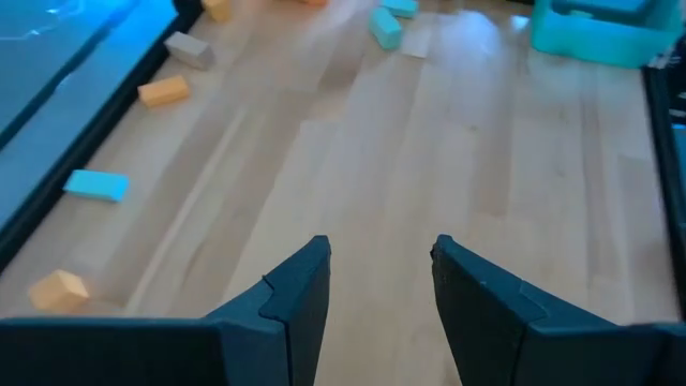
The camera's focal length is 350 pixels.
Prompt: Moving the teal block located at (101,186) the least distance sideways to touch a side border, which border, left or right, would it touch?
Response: left

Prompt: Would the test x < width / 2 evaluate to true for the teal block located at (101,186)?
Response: yes

